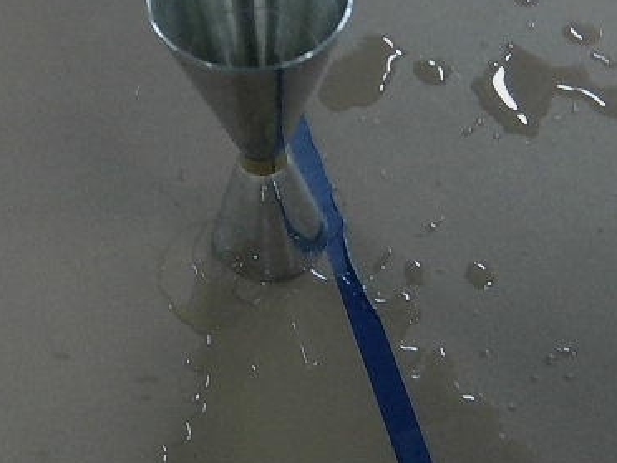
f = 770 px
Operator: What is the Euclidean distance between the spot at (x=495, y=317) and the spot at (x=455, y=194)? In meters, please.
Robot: 0.05 m
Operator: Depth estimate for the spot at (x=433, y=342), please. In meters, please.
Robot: 0.26 m
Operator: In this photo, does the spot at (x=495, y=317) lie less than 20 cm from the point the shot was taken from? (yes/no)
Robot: No
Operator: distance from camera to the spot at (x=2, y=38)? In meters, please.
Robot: 0.33 m
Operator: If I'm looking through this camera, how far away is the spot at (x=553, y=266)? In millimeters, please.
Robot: 276 mm
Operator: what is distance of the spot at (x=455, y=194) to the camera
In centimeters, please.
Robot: 29 cm
